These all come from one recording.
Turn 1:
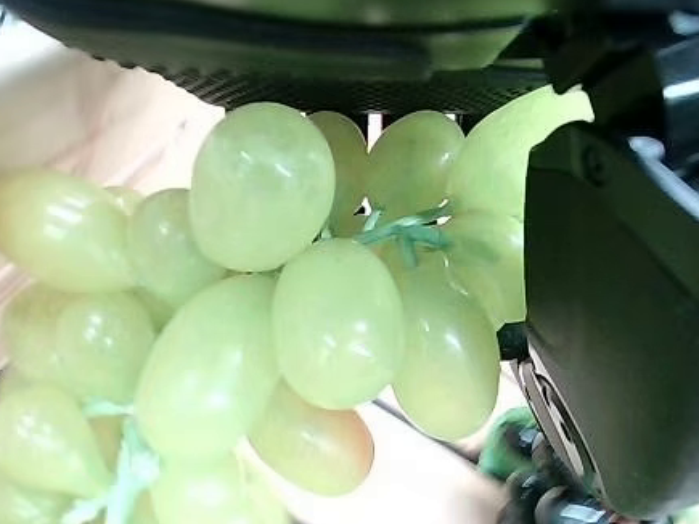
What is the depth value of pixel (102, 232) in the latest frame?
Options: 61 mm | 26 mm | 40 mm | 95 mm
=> 95 mm
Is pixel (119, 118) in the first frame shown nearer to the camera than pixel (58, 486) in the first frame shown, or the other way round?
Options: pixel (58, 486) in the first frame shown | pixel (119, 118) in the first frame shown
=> pixel (58, 486) in the first frame shown
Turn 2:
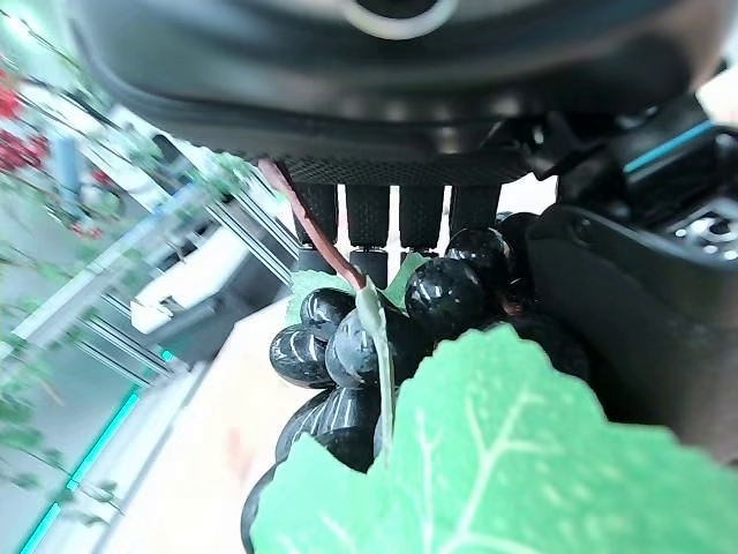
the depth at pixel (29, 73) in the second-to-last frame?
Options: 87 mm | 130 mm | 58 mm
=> 87 mm
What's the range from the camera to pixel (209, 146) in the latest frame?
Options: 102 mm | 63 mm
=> 63 mm
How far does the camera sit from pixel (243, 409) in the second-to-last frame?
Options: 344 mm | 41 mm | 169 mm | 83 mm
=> 83 mm
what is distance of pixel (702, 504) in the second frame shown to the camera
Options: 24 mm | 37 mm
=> 37 mm
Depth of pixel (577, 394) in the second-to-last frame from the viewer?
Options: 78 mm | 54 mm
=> 78 mm
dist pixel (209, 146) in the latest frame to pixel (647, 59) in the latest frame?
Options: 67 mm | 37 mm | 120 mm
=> 67 mm
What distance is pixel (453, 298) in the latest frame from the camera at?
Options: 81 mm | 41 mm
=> 81 mm
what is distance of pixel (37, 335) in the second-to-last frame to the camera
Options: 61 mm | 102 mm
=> 102 mm
